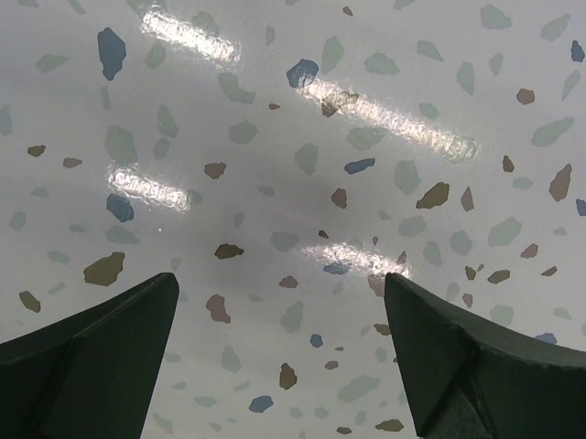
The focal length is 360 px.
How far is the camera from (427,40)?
17.2cm

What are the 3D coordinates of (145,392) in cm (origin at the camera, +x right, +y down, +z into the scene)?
(-5.1, 5.6, 11.6)

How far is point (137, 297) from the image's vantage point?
11.2 cm

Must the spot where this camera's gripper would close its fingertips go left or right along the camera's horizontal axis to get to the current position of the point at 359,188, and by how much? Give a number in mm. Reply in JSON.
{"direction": "right", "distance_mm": 40}

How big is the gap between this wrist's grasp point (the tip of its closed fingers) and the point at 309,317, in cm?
7.1

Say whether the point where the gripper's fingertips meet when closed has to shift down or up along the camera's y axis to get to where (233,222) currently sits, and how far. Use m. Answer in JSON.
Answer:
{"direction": "up", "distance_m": 0.024}

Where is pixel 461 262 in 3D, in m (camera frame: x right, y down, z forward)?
(0.095, 0.024, 0.208)

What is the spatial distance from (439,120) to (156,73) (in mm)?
142

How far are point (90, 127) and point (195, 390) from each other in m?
0.161

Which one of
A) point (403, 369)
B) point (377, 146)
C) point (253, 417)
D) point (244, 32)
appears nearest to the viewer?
point (403, 369)

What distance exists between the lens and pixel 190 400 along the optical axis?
0.220 meters

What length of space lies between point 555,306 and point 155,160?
9.92 inches

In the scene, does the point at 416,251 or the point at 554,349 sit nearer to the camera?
the point at 554,349

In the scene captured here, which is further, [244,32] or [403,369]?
[244,32]

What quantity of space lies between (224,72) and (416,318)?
0.137 meters

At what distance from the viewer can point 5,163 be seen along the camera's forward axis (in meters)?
0.172

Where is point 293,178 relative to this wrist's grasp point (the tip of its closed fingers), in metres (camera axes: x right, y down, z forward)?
(0.005, -0.047, 0.038)

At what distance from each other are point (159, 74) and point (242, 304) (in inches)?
4.98

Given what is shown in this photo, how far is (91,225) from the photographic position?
0.184 m

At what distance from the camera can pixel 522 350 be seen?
0.070 m

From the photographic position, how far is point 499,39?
0.175 m

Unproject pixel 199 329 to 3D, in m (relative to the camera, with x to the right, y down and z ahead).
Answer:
(-0.058, 0.062, 0.206)

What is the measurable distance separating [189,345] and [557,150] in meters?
0.234

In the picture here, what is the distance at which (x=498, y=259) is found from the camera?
209 millimetres

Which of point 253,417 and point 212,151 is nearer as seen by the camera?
point 212,151

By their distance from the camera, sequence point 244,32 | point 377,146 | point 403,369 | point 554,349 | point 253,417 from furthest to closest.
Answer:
point 253,417, point 377,146, point 244,32, point 403,369, point 554,349

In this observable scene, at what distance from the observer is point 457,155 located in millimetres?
190
